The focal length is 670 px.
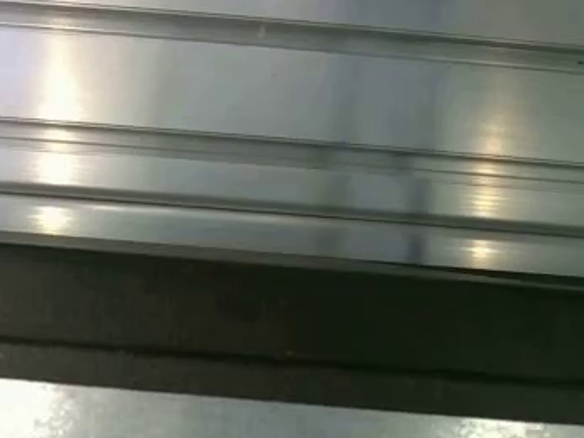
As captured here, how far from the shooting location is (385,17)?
24.3 centimetres

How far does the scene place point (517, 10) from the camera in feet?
0.81

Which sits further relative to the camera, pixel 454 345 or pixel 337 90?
pixel 337 90

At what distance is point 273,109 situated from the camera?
0.24m

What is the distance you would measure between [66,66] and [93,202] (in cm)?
4.7

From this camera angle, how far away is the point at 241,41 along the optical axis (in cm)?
23.8

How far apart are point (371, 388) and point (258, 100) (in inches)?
7.42

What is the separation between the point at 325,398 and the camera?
0.195ft

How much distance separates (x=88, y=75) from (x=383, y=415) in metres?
0.20

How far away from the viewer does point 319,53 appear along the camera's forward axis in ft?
0.79

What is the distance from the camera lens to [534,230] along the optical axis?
0.819 ft

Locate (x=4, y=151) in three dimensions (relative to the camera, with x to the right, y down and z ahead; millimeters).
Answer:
(-101, -24, 229)

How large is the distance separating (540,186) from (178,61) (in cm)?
13.7

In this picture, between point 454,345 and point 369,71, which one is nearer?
point 454,345

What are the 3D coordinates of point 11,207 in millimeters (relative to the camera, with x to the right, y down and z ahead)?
(-99, -4, 229)

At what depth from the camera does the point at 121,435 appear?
0.06m
